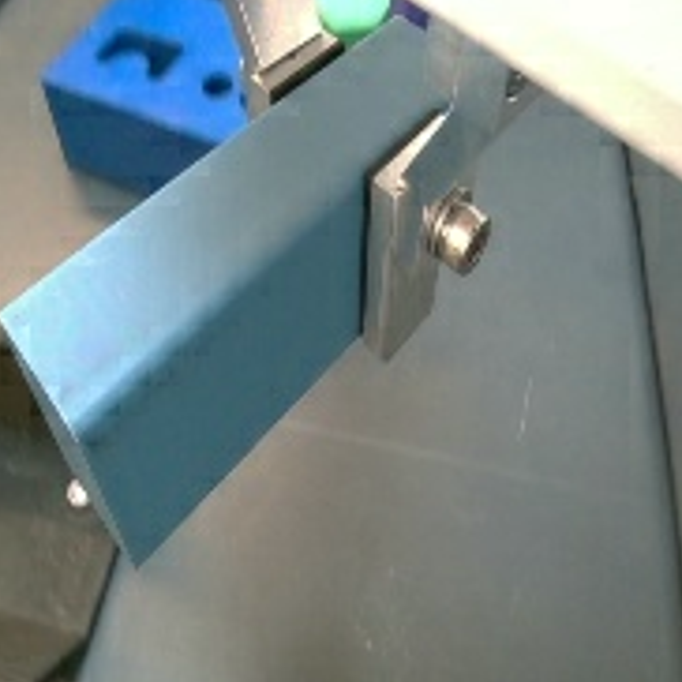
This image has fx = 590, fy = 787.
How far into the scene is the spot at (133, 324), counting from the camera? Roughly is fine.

Close to 4 in.

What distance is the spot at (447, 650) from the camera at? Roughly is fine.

The depth is 10 in.

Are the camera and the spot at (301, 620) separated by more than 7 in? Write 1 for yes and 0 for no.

1

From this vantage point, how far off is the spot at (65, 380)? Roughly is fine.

Maybe 3 in.

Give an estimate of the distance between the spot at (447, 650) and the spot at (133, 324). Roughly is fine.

8 in

